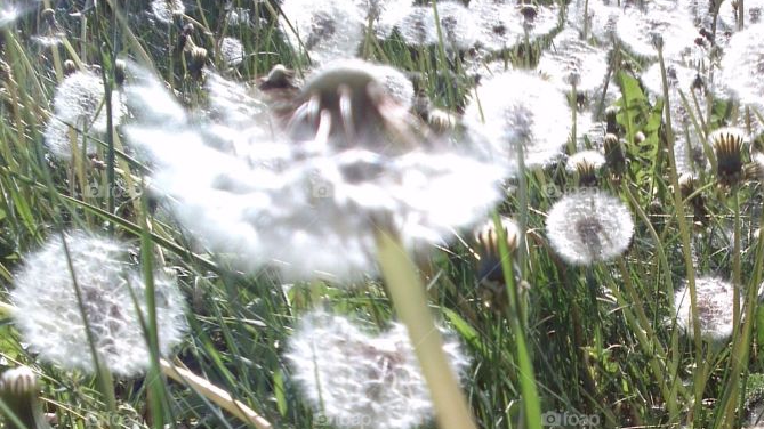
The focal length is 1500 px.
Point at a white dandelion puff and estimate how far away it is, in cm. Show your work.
Location: (308, 173)
Opposite edges: (130, 139), (497, 194)
Apparent span = sqrt((497 - 130)^2 + (194 - 139)^2) = 371 px
Real span ≈ 4.9 cm
Depth = focal length * real span / apparent span = 1500 * 4.9 / 371 = 19.8 cm
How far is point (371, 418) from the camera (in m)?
0.254
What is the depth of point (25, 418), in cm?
26.5
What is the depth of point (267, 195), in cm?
19.9
